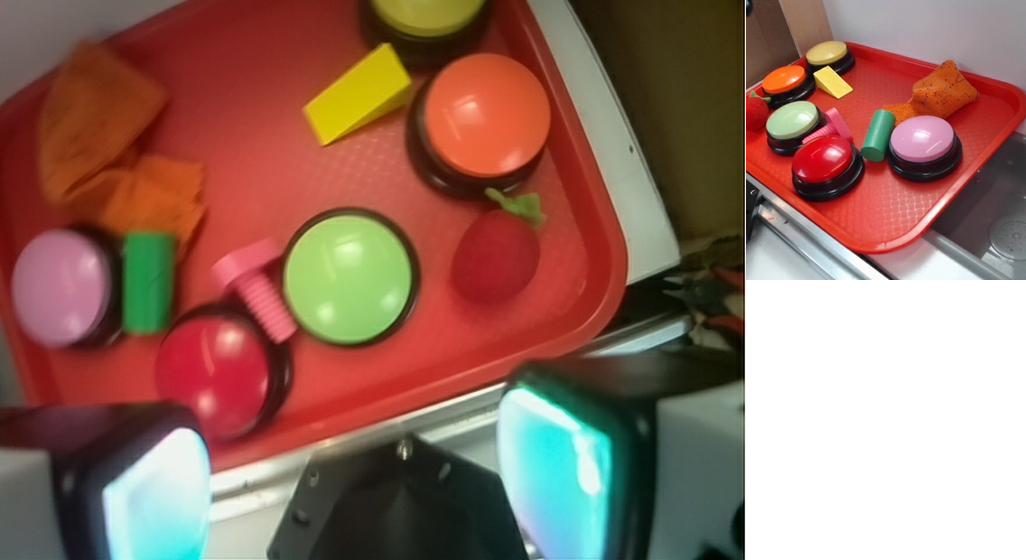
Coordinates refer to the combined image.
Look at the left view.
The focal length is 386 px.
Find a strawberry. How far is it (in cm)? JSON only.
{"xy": [496, 257], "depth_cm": 20.3}
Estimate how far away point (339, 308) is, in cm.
21.6
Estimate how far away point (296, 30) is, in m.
0.250
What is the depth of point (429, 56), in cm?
22.8
